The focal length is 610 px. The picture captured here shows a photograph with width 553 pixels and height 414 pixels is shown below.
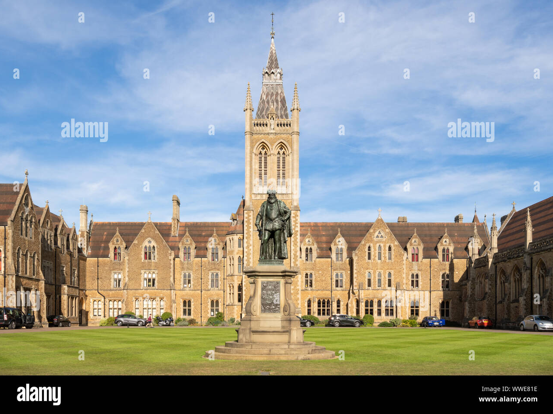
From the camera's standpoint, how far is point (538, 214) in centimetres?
5657

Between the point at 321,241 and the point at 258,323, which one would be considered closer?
the point at 258,323

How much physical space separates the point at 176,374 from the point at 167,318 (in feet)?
174

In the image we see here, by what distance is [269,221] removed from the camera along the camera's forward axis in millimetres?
20938

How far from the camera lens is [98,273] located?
233 ft

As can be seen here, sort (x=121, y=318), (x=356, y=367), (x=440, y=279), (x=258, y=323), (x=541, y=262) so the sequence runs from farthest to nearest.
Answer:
(x=440, y=279) > (x=121, y=318) > (x=541, y=262) > (x=258, y=323) > (x=356, y=367)

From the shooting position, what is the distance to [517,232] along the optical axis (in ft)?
196

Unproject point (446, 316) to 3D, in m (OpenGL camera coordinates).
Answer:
(19.45, -12.50, -69.48)

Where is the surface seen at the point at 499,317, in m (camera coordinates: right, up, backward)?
(20.76, -10.30, -56.57)

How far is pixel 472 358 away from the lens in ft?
61.1

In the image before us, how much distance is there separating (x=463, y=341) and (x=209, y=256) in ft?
150

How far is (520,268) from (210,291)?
34.2 metres

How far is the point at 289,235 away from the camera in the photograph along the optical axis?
21.5 meters

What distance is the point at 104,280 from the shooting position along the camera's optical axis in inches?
2786

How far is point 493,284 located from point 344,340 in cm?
3436

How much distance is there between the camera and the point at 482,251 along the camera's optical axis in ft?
228

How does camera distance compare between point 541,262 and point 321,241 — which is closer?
point 541,262

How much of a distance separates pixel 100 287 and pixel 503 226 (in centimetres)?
4561

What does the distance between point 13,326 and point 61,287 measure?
17.8 meters

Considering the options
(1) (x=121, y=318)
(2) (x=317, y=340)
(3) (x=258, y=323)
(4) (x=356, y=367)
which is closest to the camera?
(4) (x=356, y=367)

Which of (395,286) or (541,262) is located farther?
(395,286)

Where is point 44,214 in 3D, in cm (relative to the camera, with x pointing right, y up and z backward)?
(-2225, -73, -5831)

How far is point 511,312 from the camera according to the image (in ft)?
177
